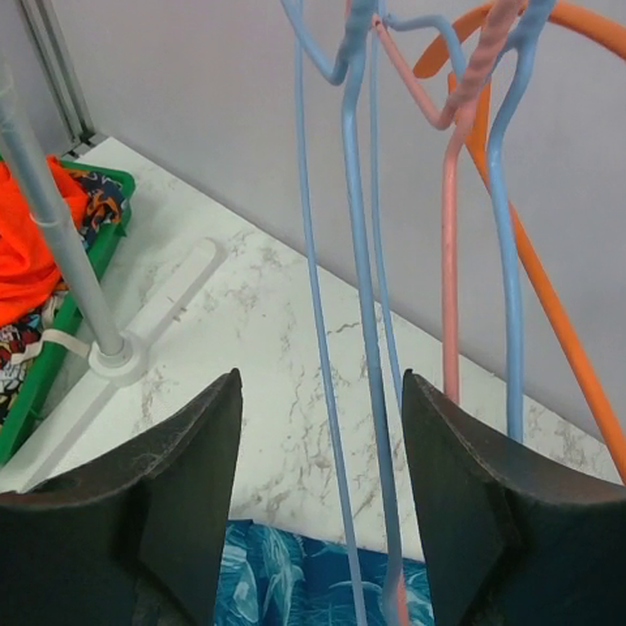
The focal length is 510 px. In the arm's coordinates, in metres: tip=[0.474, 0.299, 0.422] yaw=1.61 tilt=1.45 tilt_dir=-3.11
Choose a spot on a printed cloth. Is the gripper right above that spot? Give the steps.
Printed cloth: pixel (282, 579)
Spot straight below the gripper: (276, 563)
Offset right in the picture: about 0.006 m
Offset up in the picture: about -0.013 m
Picture right, in the arm's axes = (cos(yaw), sin(yaw)) = (cos(1.61), sin(1.61)) = (-0.039, 0.999)
Picture up, in the arm's axes = (-sin(yaw), cos(yaw)) = (-0.999, -0.039)
Move = offset right * picture right + offset up * picture up = 0.006 * (-0.039, 0.999) + (-0.013) * (-0.999, -0.039) = (0.013, 0.007) m
Goal = tip + move = (0.474, 0.299) + (0.013, 0.007) = (0.487, 0.306) m
Length of the move = sqrt(0.013^2 + 0.007^2) = 0.015 m
Lined up (within 0.02 m)? 0.015 < 0.02, so yes
